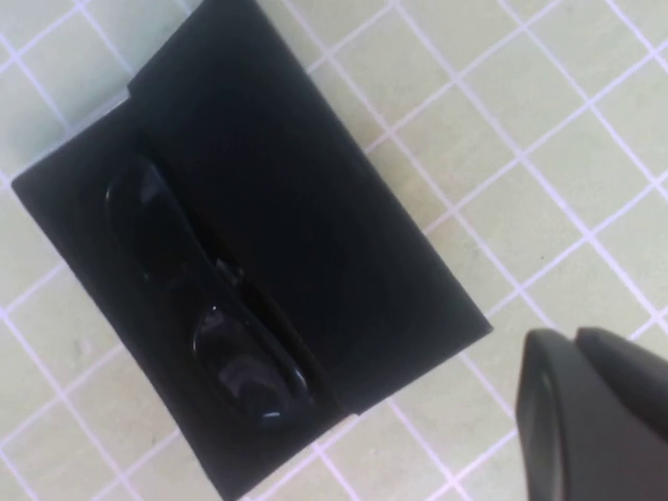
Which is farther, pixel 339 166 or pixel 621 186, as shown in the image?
pixel 621 186

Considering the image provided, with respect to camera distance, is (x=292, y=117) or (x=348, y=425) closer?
(x=292, y=117)

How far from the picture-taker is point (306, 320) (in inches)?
9.86

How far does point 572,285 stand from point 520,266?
25 mm

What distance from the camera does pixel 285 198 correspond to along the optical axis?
246 millimetres

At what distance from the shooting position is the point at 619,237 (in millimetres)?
301

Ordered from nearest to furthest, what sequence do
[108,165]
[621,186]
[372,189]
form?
[372,189]
[108,165]
[621,186]

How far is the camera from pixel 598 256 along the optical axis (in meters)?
0.30

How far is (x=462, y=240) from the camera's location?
304 millimetres

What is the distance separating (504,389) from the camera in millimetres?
299

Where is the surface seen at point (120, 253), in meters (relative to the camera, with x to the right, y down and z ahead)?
(-0.089, -0.005, 0.268)

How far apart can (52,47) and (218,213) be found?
0.15m

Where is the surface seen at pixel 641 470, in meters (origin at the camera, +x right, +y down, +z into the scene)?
(0.031, 0.021, 0.063)

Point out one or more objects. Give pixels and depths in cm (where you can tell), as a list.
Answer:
- glasses [210, 314]
- case [314, 231]: 24.5 cm

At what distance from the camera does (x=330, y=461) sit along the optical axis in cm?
30.1

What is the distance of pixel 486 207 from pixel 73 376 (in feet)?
0.69

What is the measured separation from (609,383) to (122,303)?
0.22m

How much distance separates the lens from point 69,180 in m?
0.27
